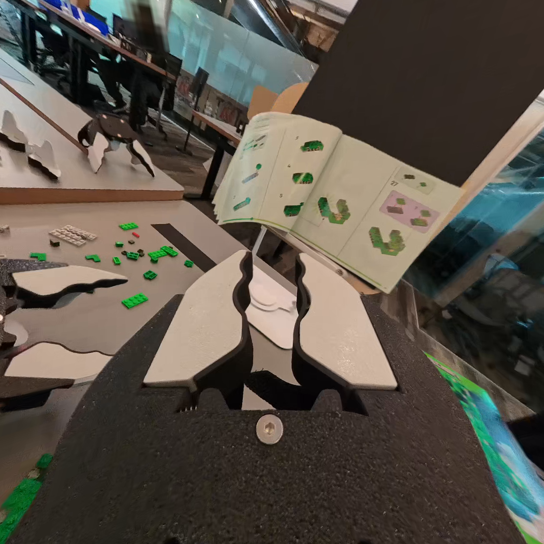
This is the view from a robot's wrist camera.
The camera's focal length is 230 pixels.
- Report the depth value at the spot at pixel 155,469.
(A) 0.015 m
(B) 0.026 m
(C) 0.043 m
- C
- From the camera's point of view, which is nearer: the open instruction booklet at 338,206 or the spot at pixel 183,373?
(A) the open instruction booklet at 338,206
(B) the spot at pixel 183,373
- B
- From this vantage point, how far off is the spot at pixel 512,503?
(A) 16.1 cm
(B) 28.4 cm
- B
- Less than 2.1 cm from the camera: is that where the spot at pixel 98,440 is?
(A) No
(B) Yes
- A
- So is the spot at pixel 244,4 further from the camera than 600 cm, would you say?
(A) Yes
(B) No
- B
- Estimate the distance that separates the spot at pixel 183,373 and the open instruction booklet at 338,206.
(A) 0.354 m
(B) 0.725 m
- A
